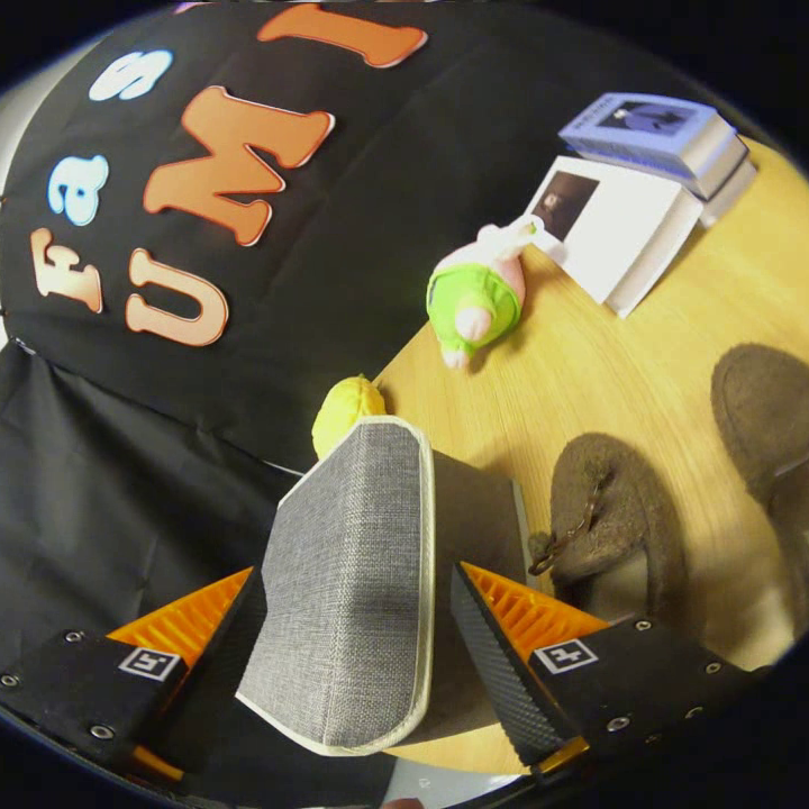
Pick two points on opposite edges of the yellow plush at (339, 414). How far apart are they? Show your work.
True size ≈ 14.5 cm
Edges: (311, 435), (377, 387)
Size in the image = √((377 - 311)² + (435 - 387)²) = 82 px
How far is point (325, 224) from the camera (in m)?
0.603
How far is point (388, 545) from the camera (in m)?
0.199
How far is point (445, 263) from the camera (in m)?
0.380
